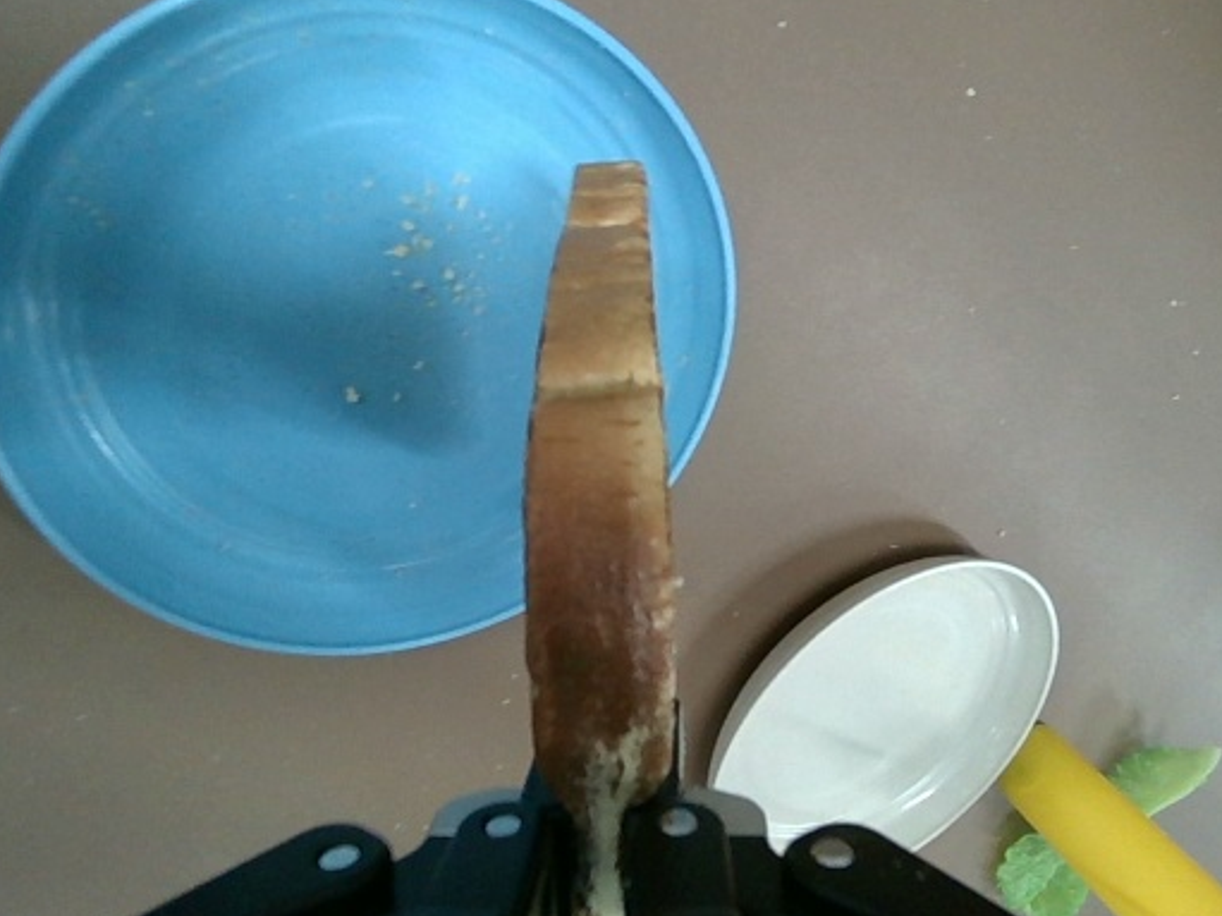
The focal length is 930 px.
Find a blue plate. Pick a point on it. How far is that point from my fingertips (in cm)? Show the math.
Where the fingertips would meet: at (612, 753), depth ≈ 16.4 cm
Blue plate: at (209, 371), depth ≈ 24.4 cm
Ahead = object depth − fingertip depth = 24.4 − 16.4 = 8.0 cm
Right of the fingertips ≈ -11.2 cm
Down from the fingertips ≈ -7.0 cm
Straight-line distance = √(ahead² + right² + down²) = √(8.0² + (-11.2)² + (-7.0)²) = 15.4 cm
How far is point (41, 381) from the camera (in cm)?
22.0
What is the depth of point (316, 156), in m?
0.234
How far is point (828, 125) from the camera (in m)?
0.303
